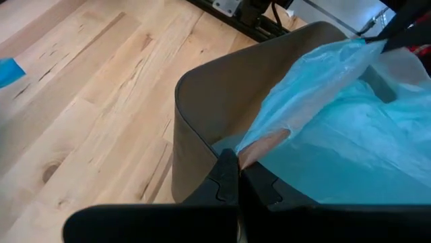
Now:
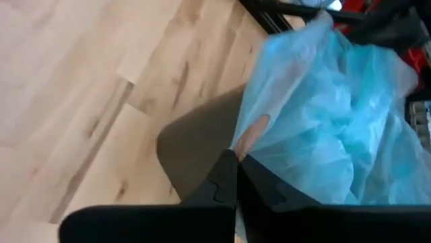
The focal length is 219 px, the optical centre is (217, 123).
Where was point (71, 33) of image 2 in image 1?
[128, 112]
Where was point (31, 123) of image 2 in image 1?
[95, 190]
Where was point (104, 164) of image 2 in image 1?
hidden
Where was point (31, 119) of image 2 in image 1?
[95, 186]
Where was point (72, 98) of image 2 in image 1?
[127, 165]
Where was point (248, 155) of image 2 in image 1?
on the gripper
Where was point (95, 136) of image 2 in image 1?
[145, 198]
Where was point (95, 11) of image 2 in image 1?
[147, 91]
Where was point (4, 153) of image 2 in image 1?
hidden
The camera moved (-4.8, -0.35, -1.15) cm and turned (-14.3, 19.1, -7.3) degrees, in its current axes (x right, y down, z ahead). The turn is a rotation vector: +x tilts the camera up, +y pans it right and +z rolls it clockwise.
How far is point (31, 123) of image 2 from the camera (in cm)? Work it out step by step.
Match in image 1: (95, 190)
Lens distortion: small
With the camera's turn undone = (95, 190) rotated by (14.3, -19.1, 7.3) degrees = (-26, 119)
Disparity in x = -26 - 31 = -57 px
Pixels from centre = -26 - 217 = -243 px
Depth = (focal length * move right - pixels from centre * move ahead) / disparity = (219 * (-4.8) - (-243) * (-1.15)) / (-57) = (-1051.2 - 279.45) / (-57) = -1330.65 / (-57) = 23.3 cm
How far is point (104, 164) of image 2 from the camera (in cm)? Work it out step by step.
Match in image 1: hidden, so can't triangulate
Depth ~ 28.0 cm
